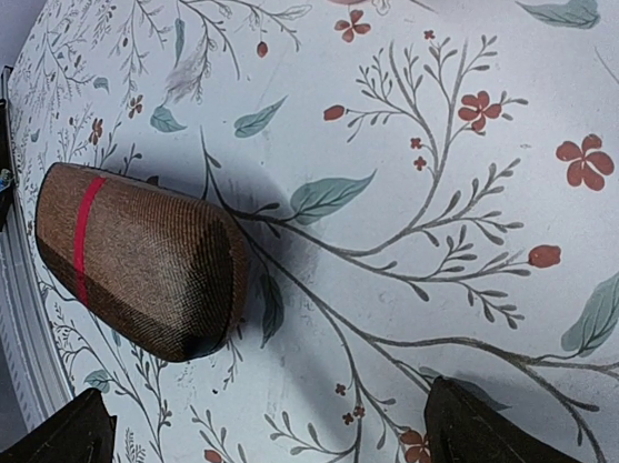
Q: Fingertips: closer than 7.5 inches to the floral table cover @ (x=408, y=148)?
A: yep
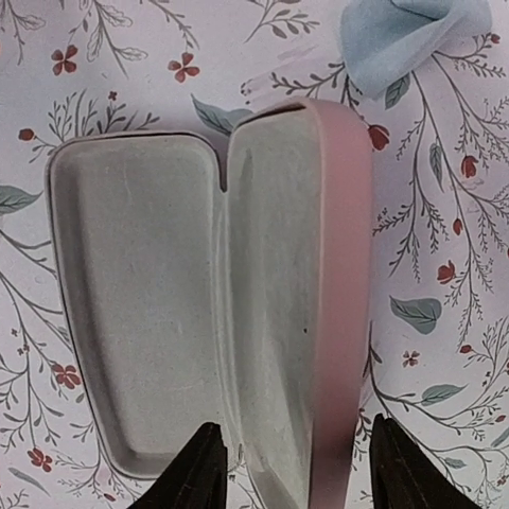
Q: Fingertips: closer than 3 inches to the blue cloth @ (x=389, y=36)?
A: nope
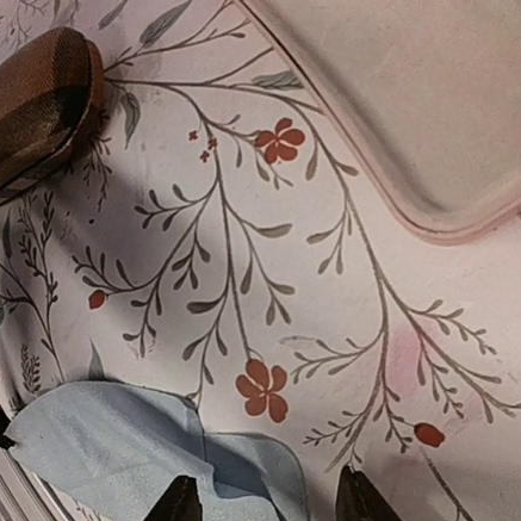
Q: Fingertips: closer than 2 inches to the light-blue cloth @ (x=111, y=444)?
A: nope
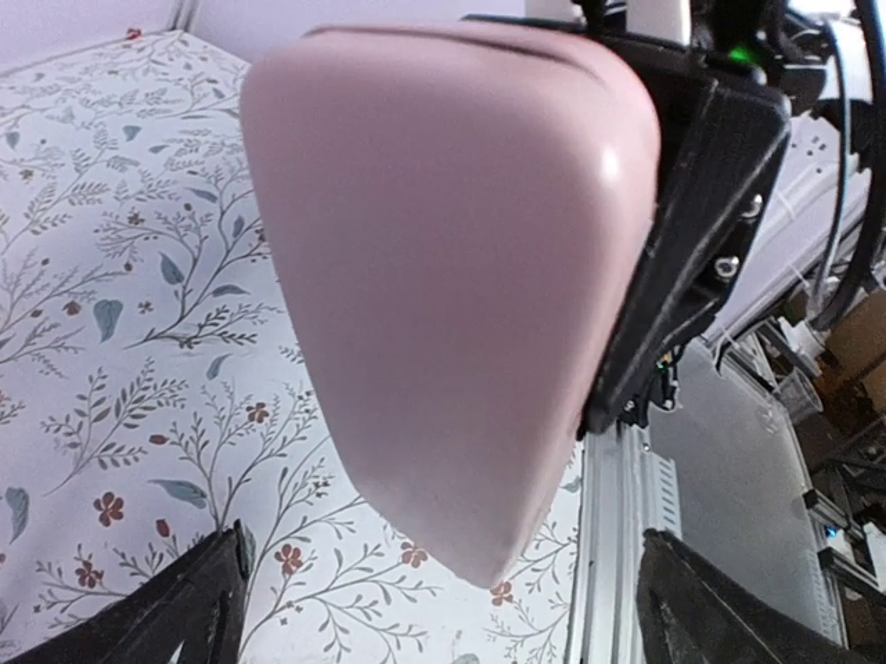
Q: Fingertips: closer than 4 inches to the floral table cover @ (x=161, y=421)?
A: nope
